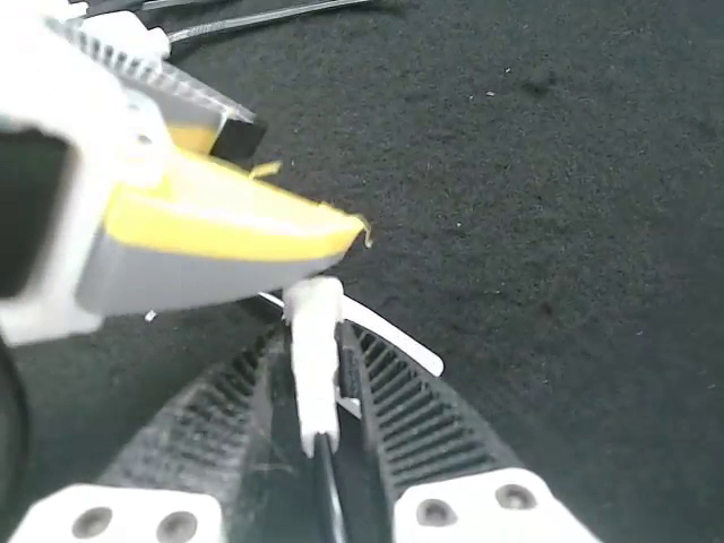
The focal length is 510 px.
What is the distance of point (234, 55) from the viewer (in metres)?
0.259

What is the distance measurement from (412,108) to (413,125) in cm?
1.1

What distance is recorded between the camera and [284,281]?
4.33 inches

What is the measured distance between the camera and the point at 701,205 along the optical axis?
0.793 ft

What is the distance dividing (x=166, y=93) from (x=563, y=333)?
165 millimetres

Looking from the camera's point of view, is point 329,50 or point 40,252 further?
point 329,50

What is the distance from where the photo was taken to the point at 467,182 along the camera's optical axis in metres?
0.234

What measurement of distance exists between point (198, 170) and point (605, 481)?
17.0 centimetres

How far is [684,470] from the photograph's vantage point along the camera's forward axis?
184mm

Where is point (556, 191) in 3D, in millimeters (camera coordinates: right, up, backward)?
(92, 33, -237)

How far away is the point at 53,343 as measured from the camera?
186 millimetres

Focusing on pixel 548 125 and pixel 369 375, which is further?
pixel 548 125

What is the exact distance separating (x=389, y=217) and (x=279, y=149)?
0.196ft

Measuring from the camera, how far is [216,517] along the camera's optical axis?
73mm

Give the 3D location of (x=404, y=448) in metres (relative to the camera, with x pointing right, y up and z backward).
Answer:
(0.008, -0.031, -0.087)

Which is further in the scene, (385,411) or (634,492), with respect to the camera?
(634,492)

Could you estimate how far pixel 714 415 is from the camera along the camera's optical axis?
194mm

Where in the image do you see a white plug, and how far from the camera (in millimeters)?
(315, 378), 117 millimeters
